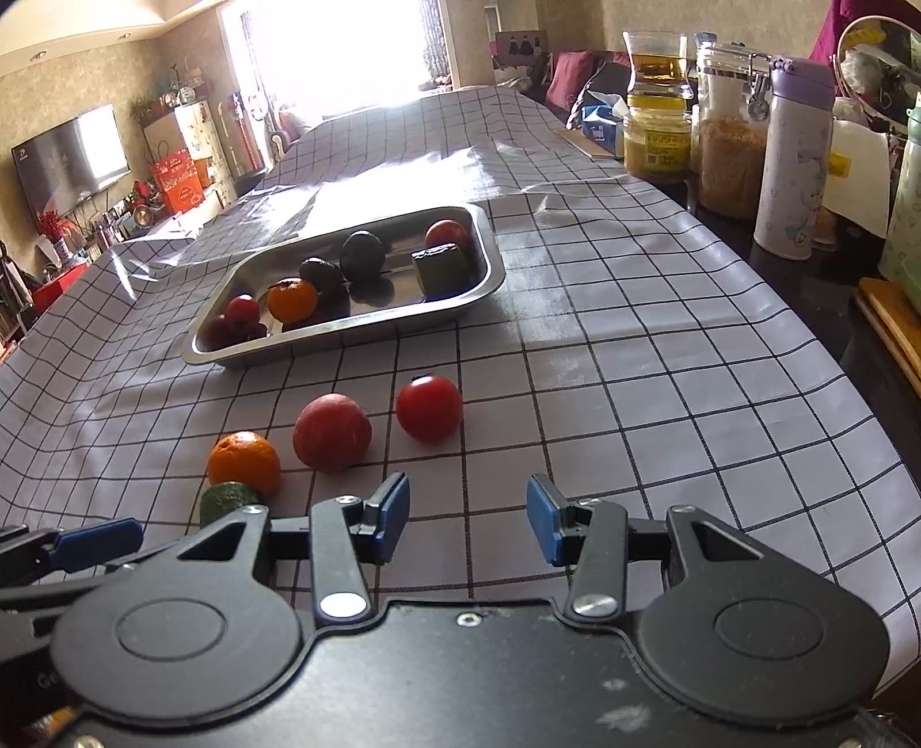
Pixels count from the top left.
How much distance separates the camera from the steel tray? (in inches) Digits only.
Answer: 10.1
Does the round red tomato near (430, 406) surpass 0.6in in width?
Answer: yes
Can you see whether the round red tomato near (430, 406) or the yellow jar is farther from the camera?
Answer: yellow jar
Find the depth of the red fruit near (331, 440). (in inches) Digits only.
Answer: 7.7
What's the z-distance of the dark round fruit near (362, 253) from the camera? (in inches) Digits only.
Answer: 13.7
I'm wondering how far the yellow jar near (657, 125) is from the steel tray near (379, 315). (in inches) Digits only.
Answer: 15.7
